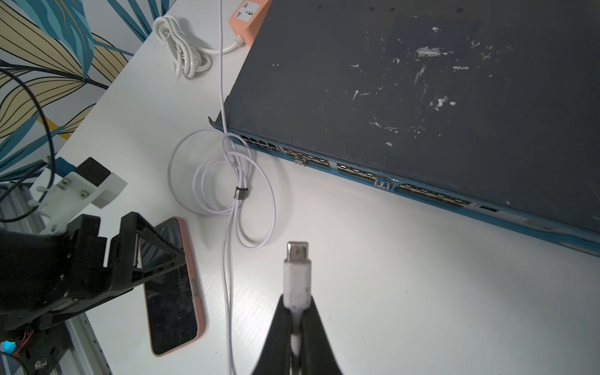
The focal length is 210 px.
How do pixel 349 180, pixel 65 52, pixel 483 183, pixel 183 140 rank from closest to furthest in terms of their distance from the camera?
pixel 483 183 → pixel 349 180 → pixel 183 140 → pixel 65 52

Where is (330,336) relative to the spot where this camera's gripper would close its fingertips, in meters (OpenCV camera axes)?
(0.035, 0.093, 0.120)

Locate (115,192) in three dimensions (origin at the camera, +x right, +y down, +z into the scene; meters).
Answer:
(-0.195, 0.007, 0.228)

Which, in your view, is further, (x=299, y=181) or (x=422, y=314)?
(x=299, y=181)

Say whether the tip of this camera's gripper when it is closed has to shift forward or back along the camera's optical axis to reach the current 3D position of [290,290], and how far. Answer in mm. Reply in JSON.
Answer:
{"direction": "back", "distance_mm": 17}

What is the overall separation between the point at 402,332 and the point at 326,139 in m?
0.19

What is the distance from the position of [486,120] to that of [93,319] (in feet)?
1.74

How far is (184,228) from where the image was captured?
0.30 metres

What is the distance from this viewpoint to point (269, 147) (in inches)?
10.76

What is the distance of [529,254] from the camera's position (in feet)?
0.62

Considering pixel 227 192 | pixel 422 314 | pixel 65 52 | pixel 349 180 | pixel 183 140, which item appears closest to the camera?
pixel 422 314

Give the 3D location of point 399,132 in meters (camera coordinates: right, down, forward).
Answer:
(0.103, -0.048, 0.207)

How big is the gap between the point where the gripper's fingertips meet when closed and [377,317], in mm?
156

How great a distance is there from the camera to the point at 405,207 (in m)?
0.23

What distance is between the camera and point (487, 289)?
19.0 cm

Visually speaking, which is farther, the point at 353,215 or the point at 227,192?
the point at 227,192

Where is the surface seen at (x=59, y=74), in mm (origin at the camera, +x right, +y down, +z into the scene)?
(-487, -213, 433)

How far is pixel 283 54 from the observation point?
10.92 inches

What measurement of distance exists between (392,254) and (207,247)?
0.750 feet

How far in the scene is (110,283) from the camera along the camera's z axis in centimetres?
15.4

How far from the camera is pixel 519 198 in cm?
16.7

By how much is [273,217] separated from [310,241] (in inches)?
1.99

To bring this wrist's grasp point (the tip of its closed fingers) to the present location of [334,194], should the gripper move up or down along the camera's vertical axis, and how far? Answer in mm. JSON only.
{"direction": "up", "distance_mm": 41}

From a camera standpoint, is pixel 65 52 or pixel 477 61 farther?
pixel 65 52

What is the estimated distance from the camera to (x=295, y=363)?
0.07 metres

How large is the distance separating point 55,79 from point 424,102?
674 millimetres

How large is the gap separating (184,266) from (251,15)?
0.37m
